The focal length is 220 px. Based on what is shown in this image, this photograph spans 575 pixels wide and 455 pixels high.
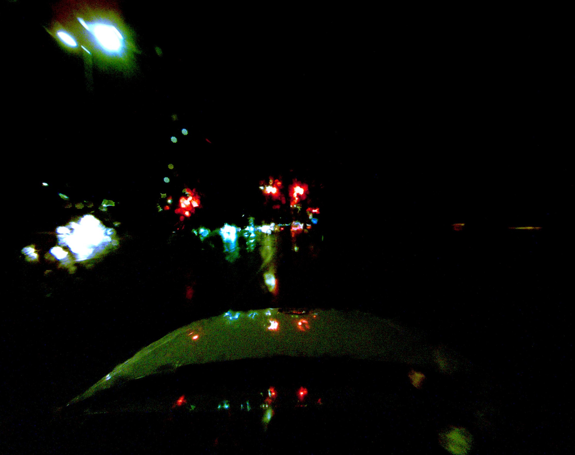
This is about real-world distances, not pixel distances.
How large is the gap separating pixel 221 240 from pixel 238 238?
16.1 metres

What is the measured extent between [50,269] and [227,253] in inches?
256

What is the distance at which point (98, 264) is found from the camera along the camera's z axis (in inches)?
322

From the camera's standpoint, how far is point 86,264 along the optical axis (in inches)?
319

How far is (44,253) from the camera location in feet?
41.5

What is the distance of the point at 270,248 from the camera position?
1452 cm

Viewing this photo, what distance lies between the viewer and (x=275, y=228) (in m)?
40.4

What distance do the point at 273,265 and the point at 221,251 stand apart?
569 cm

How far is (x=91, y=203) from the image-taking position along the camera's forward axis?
8.78 m

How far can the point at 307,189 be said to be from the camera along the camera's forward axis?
1122 inches

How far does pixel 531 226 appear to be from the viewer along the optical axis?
9.27 ft

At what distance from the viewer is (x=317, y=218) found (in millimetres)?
28682

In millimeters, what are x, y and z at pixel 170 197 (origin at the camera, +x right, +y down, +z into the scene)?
(-25094, -5966, 44775)

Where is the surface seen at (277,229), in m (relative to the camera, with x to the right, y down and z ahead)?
(-2.70, 0.61, 40.28)

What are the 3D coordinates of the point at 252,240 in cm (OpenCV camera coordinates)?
(-700, 248, 3821)
